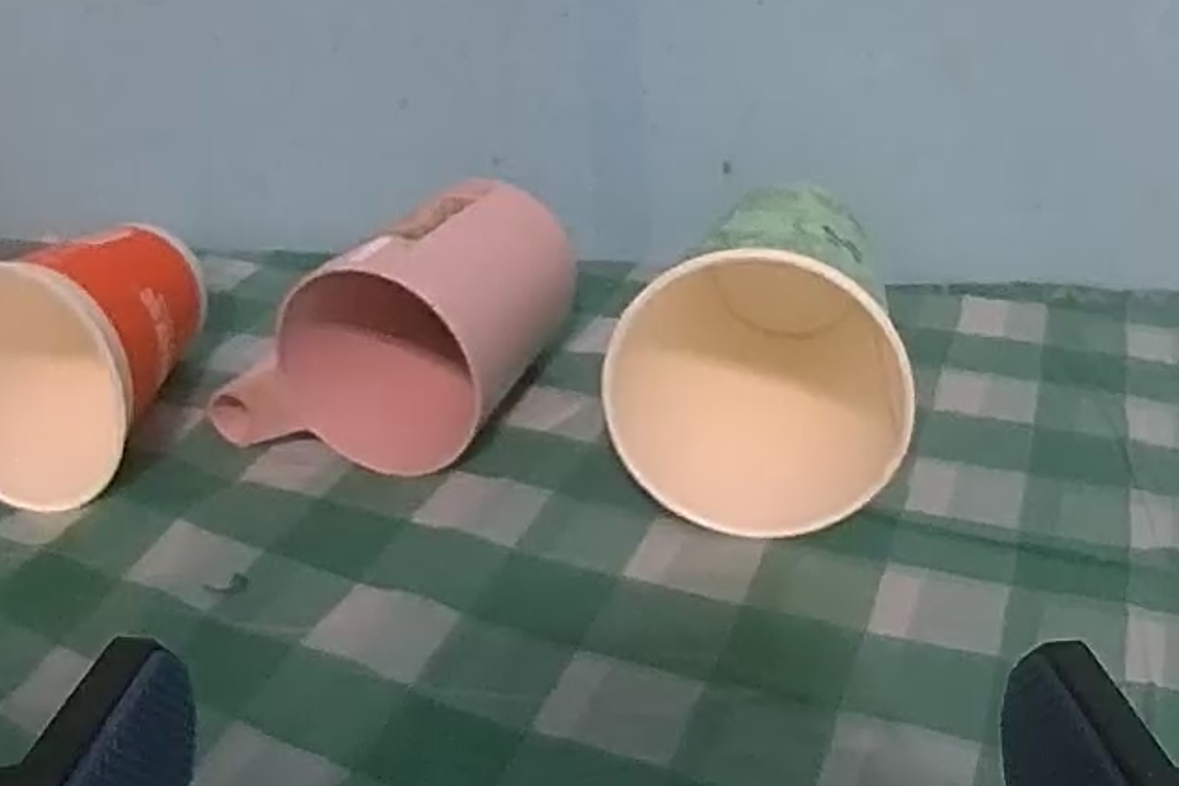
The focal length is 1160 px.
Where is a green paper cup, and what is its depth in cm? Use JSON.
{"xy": [764, 390], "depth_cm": 37.3}
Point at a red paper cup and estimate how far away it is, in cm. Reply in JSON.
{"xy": [56, 380], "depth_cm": 38.5}
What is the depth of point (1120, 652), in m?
0.27
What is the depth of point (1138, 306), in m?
0.43
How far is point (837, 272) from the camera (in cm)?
29.4
